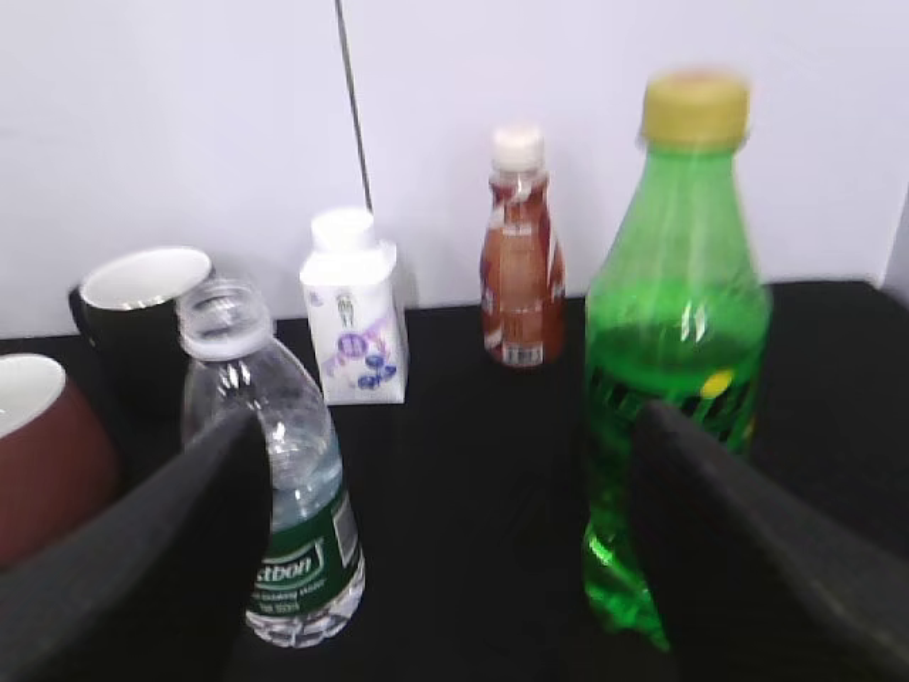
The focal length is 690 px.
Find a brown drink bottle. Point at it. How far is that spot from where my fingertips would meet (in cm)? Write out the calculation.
Where the fingertips would meet: pixel (451, 461), depth ≈ 12.1 cm
Brown drink bottle: pixel (520, 293), depth ≈ 43.0 cm
Forward = object depth - fingertip depth = 43.0 - 12.1 = 30.9 cm
Right of the fingertips ≈ 4.0 cm
Down from the fingertips ≈ -3.9 cm
Distance = √(forward² + right² + down²) = √(30.9² + 4.0² + (-3.9)²) = 31.4 cm
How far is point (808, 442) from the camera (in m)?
0.35
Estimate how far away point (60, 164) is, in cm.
49.1
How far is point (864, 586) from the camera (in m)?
0.07
